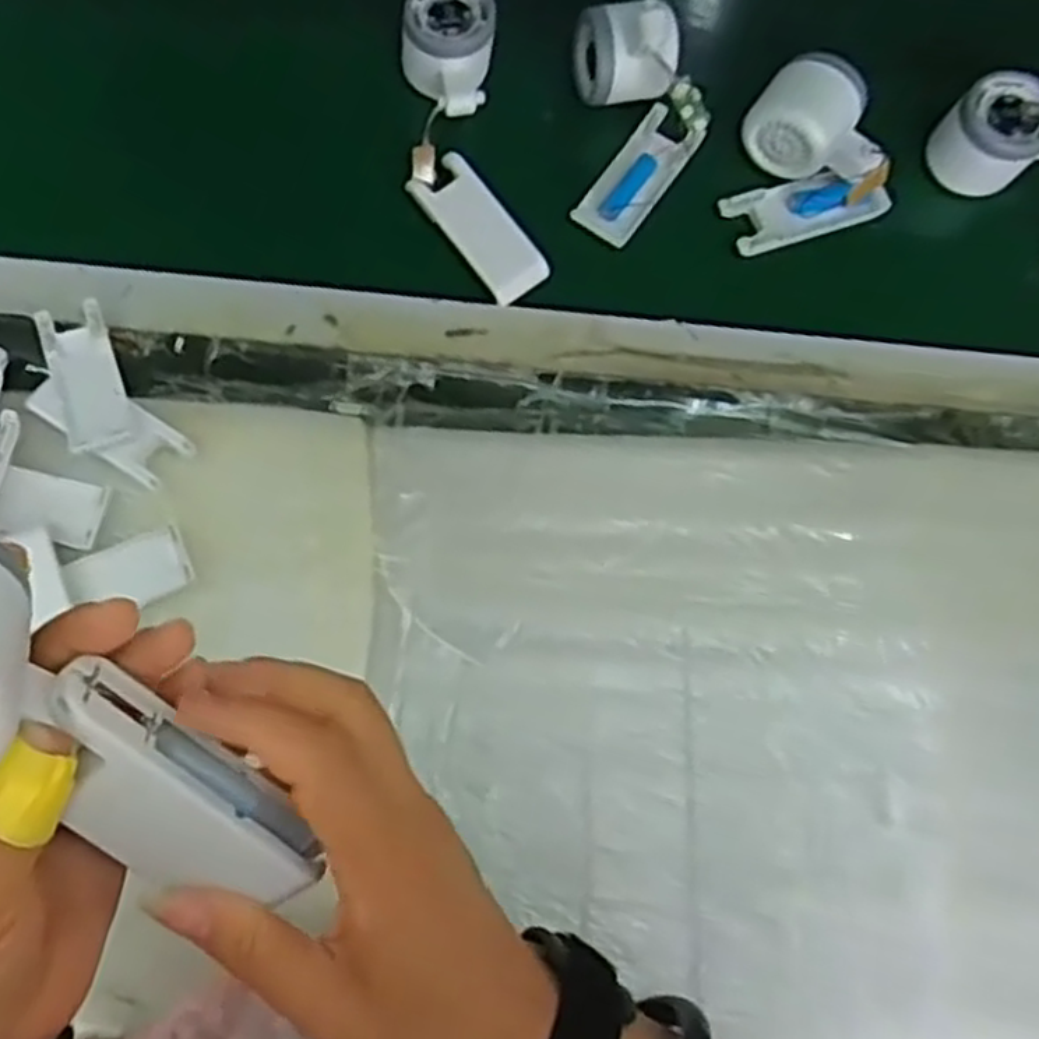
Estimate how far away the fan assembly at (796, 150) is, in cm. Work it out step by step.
Edge pixels: (792, 59), (844, 229)
Actual size ≈ 11.2 cm
Size in pixels = √((844 − 792)² + (229 − 59)²) = 178 px
Focal length ≈ 970 px
Depth = focal length × actual size ÷ size in pixels = 970 × 11.2 ÷ 178 = 61.0 cm
